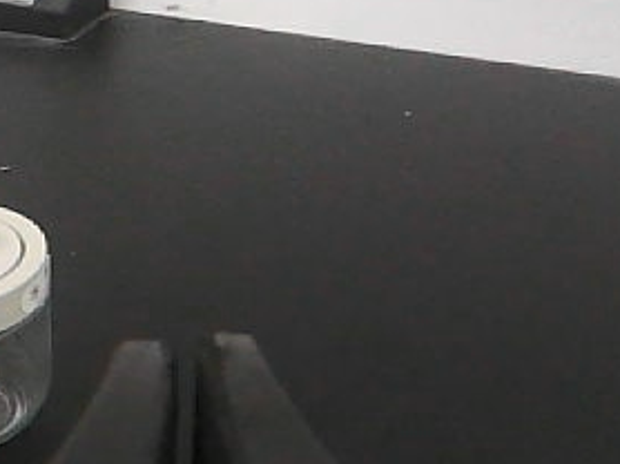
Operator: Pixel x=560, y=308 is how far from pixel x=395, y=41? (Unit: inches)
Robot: 14.7 in
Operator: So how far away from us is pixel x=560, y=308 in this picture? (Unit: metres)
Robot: 0.589 m
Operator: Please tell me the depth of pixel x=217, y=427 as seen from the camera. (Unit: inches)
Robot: 4.0 in
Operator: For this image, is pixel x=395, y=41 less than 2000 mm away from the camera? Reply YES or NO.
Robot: YES
